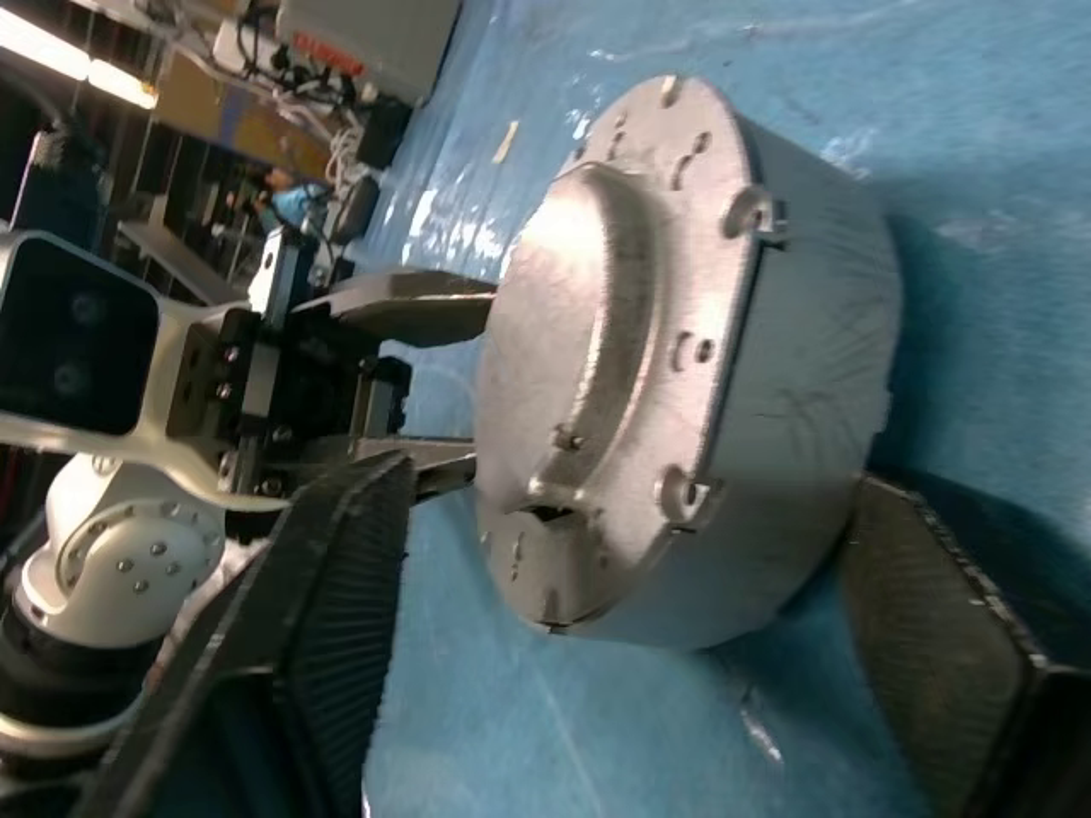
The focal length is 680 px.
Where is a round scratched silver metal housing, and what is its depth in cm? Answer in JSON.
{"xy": [691, 336], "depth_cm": 8.5}
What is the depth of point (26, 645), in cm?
25.0
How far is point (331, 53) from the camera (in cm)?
71.9
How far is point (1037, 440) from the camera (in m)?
0.081
